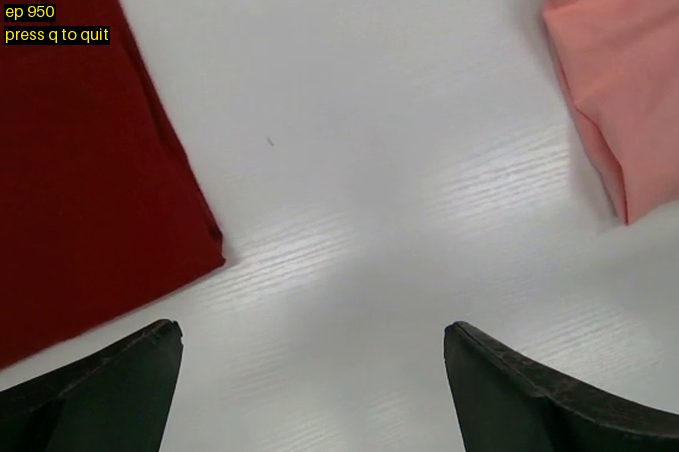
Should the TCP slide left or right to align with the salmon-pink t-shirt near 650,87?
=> Right.
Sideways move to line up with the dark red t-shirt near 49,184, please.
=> Left: 17.8 centimeters.
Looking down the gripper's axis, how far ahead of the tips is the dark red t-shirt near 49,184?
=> 16.0 centimeters.
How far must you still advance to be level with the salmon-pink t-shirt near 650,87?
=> 21.0 centimeters.
